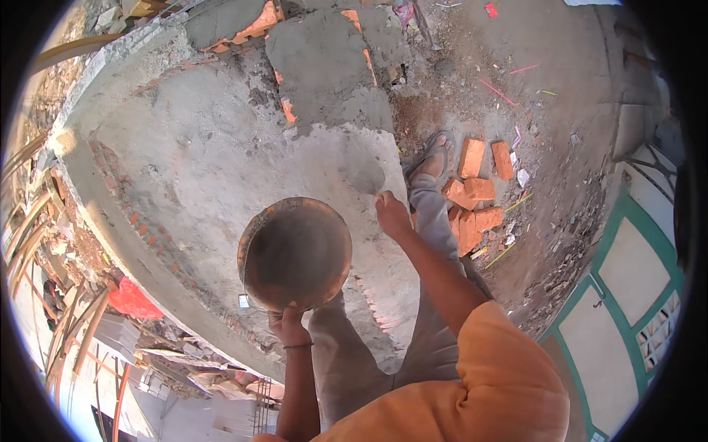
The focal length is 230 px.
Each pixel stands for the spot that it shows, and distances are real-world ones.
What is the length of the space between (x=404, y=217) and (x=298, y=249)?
0.272 metres

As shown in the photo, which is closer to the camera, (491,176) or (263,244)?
(263,244)

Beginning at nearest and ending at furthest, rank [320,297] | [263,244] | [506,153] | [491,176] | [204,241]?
[320,297] → [263,244] → [506,153] → [491,176] → [204,241]

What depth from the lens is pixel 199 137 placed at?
29.48 inches

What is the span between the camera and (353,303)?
4.447ft

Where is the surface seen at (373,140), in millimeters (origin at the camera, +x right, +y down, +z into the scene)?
(73, -205, 581)

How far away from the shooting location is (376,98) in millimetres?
513

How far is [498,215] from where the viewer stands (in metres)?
0.838

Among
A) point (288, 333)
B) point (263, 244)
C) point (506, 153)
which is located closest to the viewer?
point (288, 333)

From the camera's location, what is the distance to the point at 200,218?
934mm

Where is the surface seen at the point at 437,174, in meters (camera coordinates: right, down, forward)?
(0.321, -0.149, 0.743)

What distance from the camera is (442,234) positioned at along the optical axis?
0.598 meters

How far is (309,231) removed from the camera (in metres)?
0.573

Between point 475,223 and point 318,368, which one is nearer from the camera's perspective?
point 318,368

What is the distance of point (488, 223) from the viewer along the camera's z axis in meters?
0.849

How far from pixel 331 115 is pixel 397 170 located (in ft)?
0.802

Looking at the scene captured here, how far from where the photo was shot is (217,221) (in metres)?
0.962

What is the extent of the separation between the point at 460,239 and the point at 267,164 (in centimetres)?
84.3

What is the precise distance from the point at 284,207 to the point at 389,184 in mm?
331

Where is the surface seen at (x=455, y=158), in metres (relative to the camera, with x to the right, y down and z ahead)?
(0.411, -0.219, 0.763)

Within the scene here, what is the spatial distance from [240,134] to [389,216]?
0.652 meters

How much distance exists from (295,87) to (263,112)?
0.938ft
